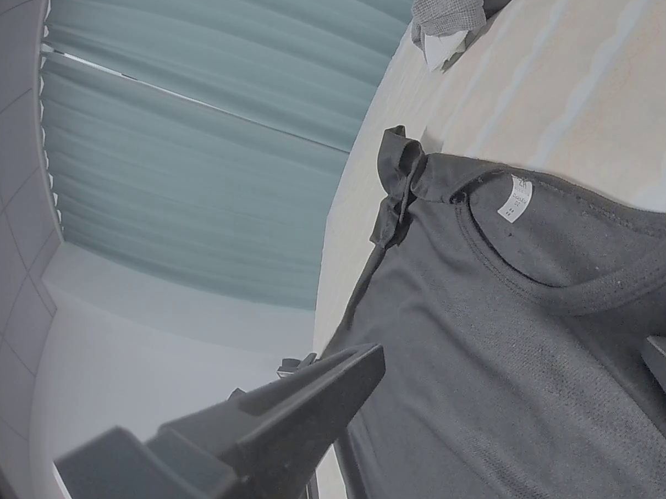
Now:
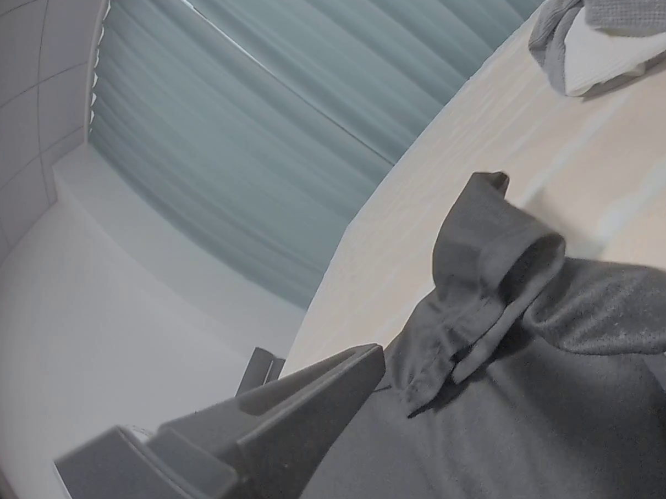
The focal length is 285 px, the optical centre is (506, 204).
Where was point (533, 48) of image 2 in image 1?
[415, 41]
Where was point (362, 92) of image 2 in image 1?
[303, 97]
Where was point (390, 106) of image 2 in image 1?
[331, 101]
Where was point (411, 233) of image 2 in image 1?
[375, 185]
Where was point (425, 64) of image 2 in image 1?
[351, 55]
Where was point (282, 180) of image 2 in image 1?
[256, 200]
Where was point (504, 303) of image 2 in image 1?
[405, 175]
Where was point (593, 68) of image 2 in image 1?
[439, 54]
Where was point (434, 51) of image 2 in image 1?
[356, 41]
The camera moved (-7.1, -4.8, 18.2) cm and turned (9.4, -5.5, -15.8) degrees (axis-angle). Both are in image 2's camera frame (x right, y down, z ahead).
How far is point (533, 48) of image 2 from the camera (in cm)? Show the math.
In image 1: (415, 41)
Lens distortion: too large to triangulate
Estimated depth ≈ 30.5 cm
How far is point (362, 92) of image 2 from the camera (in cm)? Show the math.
In image 1: (303, 97)
Lens distortion: too large to triangulate
Estimated depth ≈ 128.7 cm
